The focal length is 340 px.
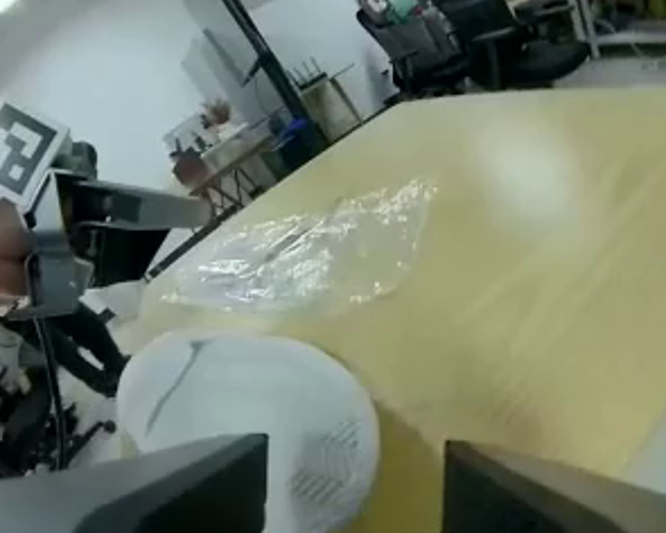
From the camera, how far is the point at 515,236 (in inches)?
8.29

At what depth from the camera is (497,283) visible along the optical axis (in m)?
0.190

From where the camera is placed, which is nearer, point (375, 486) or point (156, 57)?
point (375, 486)

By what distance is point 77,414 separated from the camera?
198.6 cm

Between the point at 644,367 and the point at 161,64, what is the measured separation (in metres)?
3.511

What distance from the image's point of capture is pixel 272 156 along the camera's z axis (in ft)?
8.478

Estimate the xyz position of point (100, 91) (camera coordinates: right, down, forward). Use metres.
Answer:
(-2.024, -1.502, 2.476)

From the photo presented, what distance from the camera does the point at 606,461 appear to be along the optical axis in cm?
9.4

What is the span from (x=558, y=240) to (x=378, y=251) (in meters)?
0.140

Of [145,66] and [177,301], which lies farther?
[145,66]

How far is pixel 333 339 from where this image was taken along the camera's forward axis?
230mm

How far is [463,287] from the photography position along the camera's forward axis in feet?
0.662

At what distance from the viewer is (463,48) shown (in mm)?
2107

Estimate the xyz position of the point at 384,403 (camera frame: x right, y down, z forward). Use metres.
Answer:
(0.027, 0.072, 0.170)

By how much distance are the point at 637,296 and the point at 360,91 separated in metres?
3.679

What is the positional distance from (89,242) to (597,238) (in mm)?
360

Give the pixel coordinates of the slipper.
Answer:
(299, 396)

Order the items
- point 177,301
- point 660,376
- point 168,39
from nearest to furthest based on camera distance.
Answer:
point 660,376
point 177,301
point 168,39
